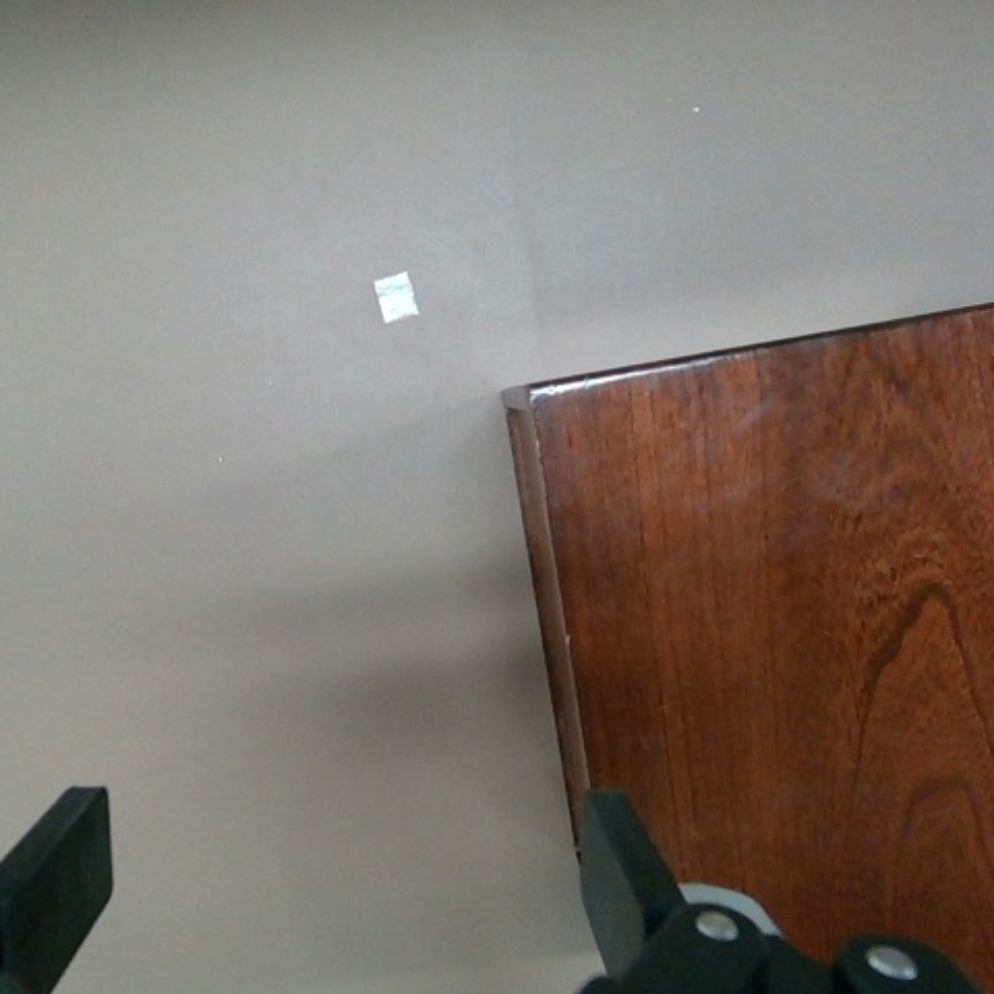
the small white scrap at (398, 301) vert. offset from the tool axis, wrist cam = 0.17m up.
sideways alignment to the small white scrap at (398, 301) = 0.01m to the right.
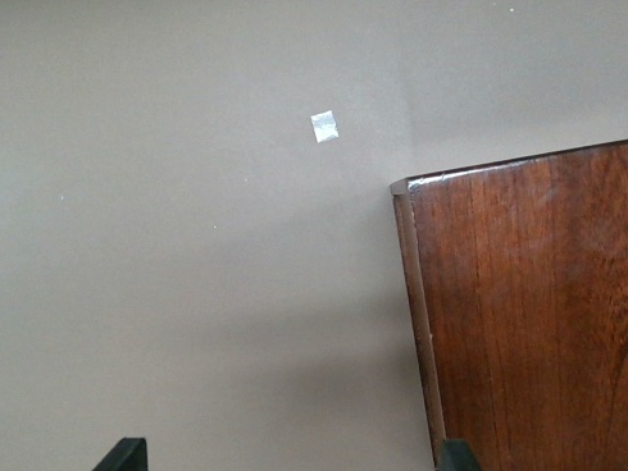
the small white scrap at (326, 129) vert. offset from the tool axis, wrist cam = 0.17m up.
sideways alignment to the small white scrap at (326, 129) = 0.01m to the right.
